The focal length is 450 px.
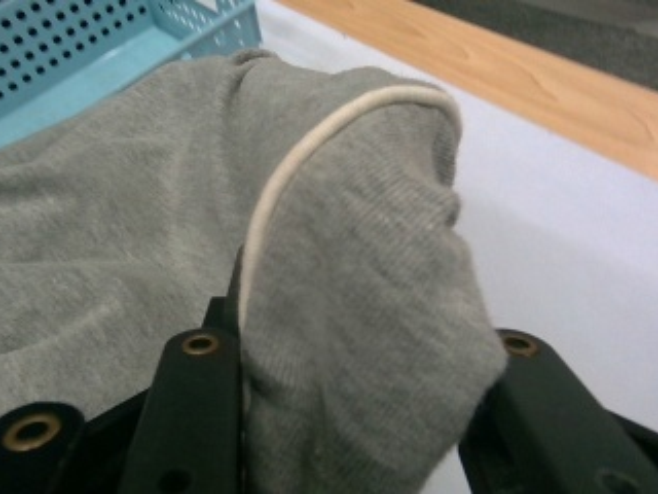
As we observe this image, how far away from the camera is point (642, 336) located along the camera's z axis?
23.5 cm

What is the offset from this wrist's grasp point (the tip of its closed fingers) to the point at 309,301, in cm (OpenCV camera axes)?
(-0.2, 0.1, -3.7)

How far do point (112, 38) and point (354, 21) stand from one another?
247 millimetres

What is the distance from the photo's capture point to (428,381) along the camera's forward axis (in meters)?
0.064

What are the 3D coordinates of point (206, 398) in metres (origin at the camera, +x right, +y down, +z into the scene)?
(-0.017, 0.021, 0.061)

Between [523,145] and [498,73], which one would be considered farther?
[498,73]

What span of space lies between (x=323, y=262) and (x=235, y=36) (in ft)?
1.022

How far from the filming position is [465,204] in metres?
0.292

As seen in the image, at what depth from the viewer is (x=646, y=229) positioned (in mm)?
267

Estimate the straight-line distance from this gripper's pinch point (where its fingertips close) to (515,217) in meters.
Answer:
0.206

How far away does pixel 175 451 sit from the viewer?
51 mm

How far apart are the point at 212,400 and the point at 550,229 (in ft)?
0.855

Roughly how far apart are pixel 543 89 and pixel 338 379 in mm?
371

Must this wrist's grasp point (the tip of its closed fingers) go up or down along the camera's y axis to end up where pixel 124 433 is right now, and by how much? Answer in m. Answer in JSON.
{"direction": "down", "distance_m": 0.020}

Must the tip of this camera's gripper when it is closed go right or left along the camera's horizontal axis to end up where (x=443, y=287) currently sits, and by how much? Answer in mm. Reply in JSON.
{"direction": "right", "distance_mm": 18}

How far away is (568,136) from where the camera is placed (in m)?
0.338

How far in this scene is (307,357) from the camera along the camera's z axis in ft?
0.247

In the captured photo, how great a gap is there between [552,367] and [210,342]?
56mm

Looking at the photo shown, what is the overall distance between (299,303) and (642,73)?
1503 mm

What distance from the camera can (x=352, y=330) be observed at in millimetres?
69

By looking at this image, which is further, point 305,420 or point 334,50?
point 334,50

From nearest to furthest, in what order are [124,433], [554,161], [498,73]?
[124,433]
[554,161]
[498,73]

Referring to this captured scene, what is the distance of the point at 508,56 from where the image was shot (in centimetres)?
39.6

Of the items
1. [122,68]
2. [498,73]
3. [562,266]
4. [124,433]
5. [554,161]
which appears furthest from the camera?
[122,68]

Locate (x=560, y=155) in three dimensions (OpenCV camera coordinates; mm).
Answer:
(150, -60, 305)

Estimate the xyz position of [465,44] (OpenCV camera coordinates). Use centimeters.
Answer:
(12.2, -18.3, 41.4)
